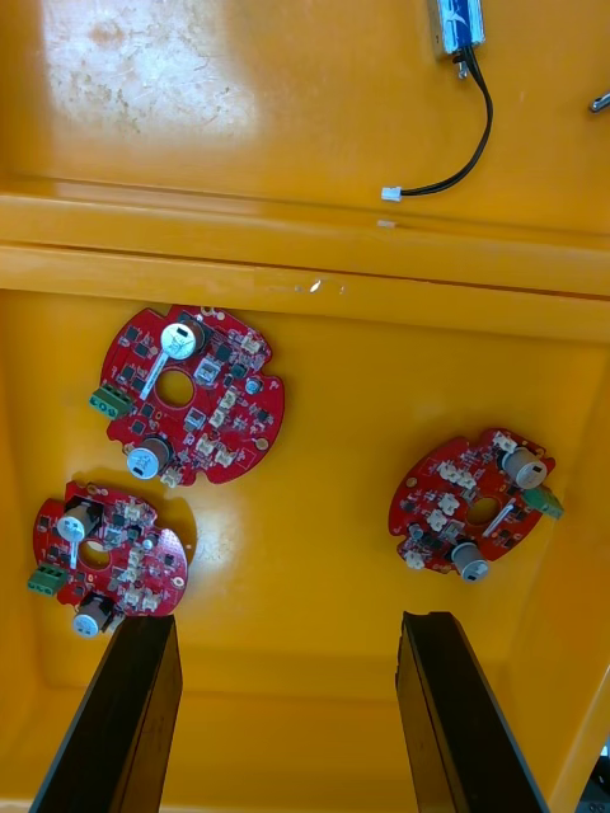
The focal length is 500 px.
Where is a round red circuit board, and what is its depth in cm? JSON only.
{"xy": [422, 510], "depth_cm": 26.1}
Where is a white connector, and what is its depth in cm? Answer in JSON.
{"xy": [388, 193], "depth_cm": 21.6}
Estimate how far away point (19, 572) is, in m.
0.280
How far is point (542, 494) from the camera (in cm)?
26.0
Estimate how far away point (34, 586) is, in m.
0.274
